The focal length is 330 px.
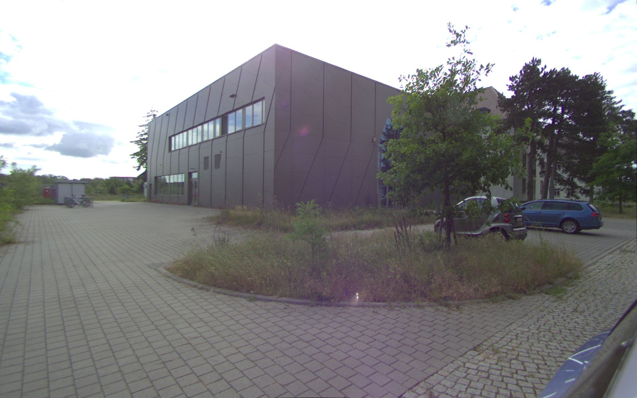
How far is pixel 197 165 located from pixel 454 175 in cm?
2521

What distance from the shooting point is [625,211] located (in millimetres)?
29463

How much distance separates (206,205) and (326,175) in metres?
11.4

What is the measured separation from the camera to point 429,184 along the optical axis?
28.5ft

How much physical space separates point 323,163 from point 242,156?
5.62 meters

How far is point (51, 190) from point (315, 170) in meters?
36.5

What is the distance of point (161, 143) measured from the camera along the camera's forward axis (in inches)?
1472

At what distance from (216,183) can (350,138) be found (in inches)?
438

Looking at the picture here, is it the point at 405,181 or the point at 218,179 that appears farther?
the point at 218,179

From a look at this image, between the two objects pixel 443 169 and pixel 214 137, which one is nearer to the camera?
pixel 443 169

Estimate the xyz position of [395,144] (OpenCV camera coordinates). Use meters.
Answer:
(2.33, -1.38, 9.40)

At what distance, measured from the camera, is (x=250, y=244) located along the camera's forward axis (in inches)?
257

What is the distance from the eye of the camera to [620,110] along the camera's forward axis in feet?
203

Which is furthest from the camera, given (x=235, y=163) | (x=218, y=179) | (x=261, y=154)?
(x=218, y=179)

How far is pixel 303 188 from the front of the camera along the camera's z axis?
2126cm

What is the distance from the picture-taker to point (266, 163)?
20.4 m

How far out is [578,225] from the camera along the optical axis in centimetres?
1454

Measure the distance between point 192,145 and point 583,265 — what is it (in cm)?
2910

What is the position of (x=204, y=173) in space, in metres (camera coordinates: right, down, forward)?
(-9.22, -1.74, 27.73)

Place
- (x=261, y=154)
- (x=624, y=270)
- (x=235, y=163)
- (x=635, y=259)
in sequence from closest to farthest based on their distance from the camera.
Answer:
(x=624, y=270)
(x=635, y=259)
(x=261, y=154)
(x=235, y=163)

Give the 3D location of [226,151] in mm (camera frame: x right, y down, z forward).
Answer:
(-6655, -3175, 24867)

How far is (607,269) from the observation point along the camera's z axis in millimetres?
7347

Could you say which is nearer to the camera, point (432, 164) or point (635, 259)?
point (432, 164)
